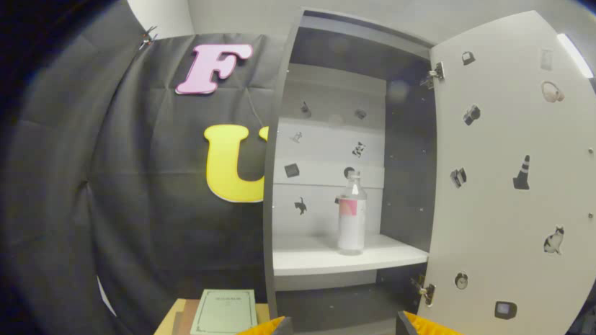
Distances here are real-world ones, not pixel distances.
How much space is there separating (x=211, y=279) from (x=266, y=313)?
253 mm

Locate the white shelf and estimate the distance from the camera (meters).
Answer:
(347,262), 0.414 meters

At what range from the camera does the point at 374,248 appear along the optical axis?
20.25 inches

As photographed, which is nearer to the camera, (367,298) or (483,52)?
(483,52)

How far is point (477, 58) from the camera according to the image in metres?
0.333

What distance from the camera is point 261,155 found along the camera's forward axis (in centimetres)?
85.8

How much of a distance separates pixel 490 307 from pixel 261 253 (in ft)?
2.465

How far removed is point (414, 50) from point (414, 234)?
58.3cm

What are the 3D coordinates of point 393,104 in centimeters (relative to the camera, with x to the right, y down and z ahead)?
(30.7, -25.3, 70.9)

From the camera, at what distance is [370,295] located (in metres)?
0.574

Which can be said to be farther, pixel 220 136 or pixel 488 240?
pixel 220 136

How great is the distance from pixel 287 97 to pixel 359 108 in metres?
0.249

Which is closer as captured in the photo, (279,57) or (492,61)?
(492,61)

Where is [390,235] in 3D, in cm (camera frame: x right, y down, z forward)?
(28.0, 23.4, 62.7)

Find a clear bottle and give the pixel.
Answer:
[352,214]

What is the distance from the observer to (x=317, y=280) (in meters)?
0.644

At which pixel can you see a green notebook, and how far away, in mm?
(223, 315), 480 mm

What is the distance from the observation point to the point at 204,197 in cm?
79.1

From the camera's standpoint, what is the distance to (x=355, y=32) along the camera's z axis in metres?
0.486

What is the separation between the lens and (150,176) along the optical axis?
755 mm

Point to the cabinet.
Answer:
(277, 158)
